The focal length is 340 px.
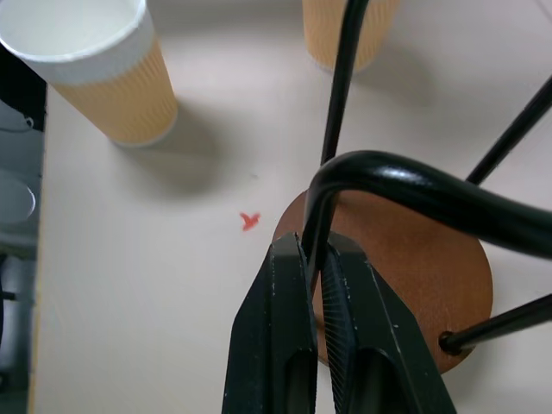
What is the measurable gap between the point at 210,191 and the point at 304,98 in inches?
3.80

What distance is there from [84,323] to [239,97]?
0.580ft

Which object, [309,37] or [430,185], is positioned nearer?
[430,185]

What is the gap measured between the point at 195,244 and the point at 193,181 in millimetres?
43

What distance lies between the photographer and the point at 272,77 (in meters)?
0.254

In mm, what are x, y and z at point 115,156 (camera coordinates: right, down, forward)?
(-107, -35, 232)

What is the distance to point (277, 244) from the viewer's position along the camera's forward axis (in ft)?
0.278

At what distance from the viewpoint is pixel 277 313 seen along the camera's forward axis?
63mm

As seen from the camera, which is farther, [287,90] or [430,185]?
[287,90]

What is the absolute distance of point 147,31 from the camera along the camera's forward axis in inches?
6.81

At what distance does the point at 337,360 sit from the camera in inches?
2.66

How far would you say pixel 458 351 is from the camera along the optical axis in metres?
0.128

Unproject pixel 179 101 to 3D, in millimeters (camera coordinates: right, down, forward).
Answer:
(-67, -77, 248)

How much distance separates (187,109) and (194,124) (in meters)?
0.014

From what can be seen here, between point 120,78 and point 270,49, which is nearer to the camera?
point 120,78

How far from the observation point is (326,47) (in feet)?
0.768

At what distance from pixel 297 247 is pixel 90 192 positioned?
189 millimetres

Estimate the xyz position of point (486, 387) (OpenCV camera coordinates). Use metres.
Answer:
(0.109, 0.091, 0.171)

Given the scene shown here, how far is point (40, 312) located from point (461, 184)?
226 mm

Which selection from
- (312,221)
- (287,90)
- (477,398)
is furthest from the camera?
(287,90)

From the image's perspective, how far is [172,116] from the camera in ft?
0.760

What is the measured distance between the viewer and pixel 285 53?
0.860 ft

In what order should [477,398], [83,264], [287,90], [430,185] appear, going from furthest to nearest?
1. [287,90]
2. [83,264]
3. [477,398]
4. [430,185]
